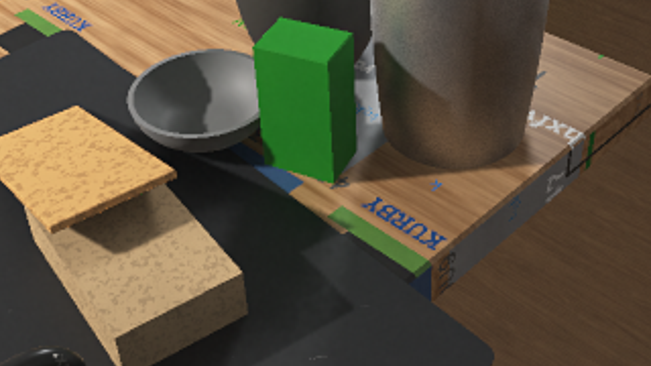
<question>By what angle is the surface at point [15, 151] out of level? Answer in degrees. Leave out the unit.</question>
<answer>17</answer>
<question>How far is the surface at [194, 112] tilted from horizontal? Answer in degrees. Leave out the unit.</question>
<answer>1</answer>
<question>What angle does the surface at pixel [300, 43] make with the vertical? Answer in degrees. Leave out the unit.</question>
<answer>89</answer>
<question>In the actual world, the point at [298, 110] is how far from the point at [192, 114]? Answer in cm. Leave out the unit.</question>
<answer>8.8</answer>
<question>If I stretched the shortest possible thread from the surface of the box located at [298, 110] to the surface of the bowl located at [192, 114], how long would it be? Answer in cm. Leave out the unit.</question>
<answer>0.4</answer>
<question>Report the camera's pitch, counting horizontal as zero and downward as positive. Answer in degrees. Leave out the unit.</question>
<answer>41</answer>
